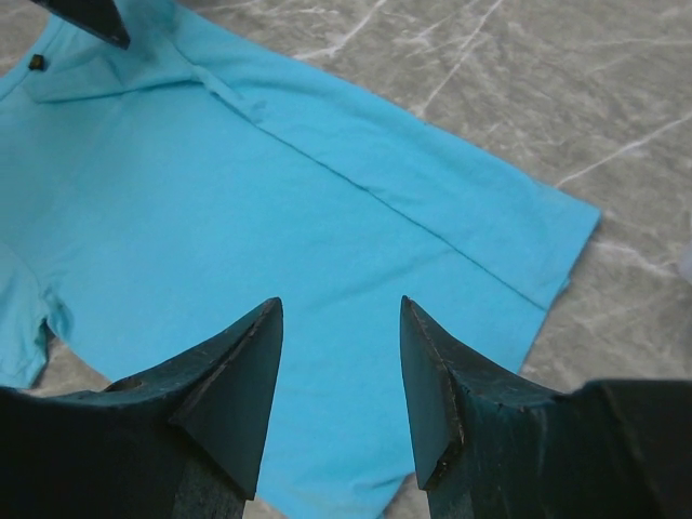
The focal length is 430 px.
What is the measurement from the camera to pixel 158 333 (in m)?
0.380

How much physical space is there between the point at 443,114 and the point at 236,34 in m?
0.239

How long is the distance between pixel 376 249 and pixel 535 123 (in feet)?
0.588

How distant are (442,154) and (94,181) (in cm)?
34.5

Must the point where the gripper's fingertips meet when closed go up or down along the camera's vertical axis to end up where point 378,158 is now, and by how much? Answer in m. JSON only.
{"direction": "up", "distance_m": 0.107}

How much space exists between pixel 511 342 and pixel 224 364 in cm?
29.0

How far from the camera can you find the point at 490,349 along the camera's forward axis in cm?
33.3

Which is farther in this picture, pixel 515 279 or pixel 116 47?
pixel 116 47

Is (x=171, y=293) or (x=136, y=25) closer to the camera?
(x=171, y=293)

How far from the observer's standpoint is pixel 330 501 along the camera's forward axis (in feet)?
1.062

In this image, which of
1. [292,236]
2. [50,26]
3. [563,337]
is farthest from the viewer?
[50,26]

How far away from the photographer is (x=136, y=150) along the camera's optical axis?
428 millimetres

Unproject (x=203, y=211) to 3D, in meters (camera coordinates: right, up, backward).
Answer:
(-0.142, 0.043, -0.401)

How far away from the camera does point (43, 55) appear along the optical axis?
1.562 ft

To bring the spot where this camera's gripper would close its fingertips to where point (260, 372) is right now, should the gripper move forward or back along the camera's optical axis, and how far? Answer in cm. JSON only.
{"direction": "back", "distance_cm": 3.4}

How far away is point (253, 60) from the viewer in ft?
1.387

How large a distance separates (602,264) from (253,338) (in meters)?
0.321

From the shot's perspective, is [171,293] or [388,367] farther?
[171,293]

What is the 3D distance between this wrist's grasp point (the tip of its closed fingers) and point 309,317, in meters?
0.217

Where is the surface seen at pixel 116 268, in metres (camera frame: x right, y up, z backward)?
(-0.226, -0.011, -0.401)

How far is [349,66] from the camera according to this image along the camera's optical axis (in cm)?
41.5

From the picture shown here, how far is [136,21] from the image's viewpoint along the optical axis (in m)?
0.456

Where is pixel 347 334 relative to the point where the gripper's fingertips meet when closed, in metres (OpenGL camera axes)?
(0.000, -0.046, -0.204)

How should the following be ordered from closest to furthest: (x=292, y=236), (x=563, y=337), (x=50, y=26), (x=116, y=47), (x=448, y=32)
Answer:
(x=563, y=337) < (x=292, y=236) < (x=448, y=32) < (x=116, y=47) < (x=50, y=26)

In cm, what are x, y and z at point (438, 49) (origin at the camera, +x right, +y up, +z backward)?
(8.1, 19.9, -40.5)

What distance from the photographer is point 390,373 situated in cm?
34.0

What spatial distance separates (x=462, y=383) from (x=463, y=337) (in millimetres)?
273
